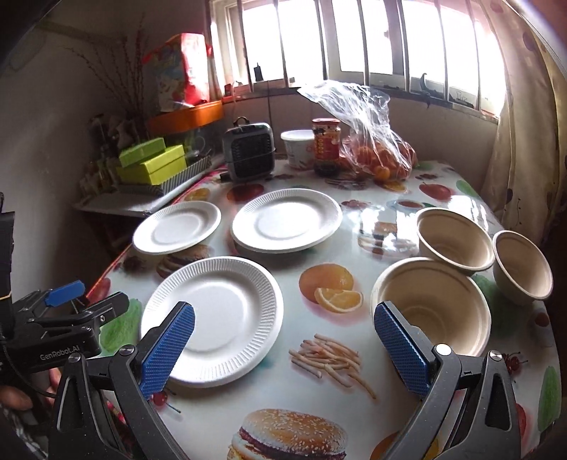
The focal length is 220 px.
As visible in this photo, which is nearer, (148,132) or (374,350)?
(374,350)

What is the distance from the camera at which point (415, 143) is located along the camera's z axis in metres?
0.576

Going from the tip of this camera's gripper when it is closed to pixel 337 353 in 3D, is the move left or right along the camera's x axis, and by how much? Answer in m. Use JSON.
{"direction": "right", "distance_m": 0.051}

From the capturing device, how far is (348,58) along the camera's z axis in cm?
54.6

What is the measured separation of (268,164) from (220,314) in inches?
15.05

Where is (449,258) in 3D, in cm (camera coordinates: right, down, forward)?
(24.0, 2.5, 24.6)

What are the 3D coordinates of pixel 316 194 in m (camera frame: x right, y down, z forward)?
(0.061, -0.084, 0.384)

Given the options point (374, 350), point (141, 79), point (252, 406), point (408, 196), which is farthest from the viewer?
point (141, 79)

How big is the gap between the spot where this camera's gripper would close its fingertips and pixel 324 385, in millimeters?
103

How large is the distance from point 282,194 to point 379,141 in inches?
10.91

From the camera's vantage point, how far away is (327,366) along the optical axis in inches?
6.84

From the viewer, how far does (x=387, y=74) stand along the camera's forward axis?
0.539 m

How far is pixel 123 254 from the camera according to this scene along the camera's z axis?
344mm

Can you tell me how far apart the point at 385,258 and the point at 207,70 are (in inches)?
35.04

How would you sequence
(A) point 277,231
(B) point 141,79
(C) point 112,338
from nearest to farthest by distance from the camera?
(C) point 112,338, (A) point 277,231, (B) point 141,79

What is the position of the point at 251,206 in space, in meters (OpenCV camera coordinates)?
(-0.056, -0.062, 0.389)

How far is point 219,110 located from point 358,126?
1.729 ft

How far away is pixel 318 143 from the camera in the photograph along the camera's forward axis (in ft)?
1.488

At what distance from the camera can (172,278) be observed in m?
0.269

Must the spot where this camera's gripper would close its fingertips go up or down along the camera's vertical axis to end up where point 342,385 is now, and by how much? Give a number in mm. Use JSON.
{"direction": "down", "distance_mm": 92}

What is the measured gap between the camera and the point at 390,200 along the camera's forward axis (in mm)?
387

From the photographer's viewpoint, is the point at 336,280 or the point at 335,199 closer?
the point at 336,280

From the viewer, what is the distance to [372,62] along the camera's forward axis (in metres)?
0.531

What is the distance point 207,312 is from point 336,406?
0.172 metres

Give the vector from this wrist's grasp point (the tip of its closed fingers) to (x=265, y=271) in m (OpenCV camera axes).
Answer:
(-0.021, 0.001, 0.130)

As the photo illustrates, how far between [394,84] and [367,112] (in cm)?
26.5

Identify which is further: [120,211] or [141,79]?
[141,79]
